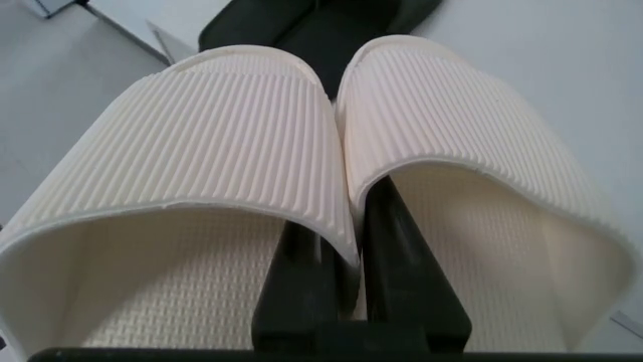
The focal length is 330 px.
**Question:** The spot at (381, 27) and the spot at (114, 82): how much farther off is the second one in cm? Number only.
**Answer:** 118.2

**Question:** Please report the distance between the lens and the spot at (495, 47). Use cm. Number only.
**Answer:** 32.5

**Question:** Tell me the distance between the camera and the spot at (578, 34). Use cm. Number only.
**Answer:** 33.1

**Question:** If you stretched a string from the spot at (578, 34) straight to the spot at (381, 27), how long would it be in cm? Number only.
**Answer:** 20.8

**Question:** the spot at (595, 149) vs the spot at (85, 96), which is further away
**Answer:** spot at (85, 96)

**Question:** Quick one: depth of the spot at (357, 16) in cm? Number only.
**Answer:** 31.5

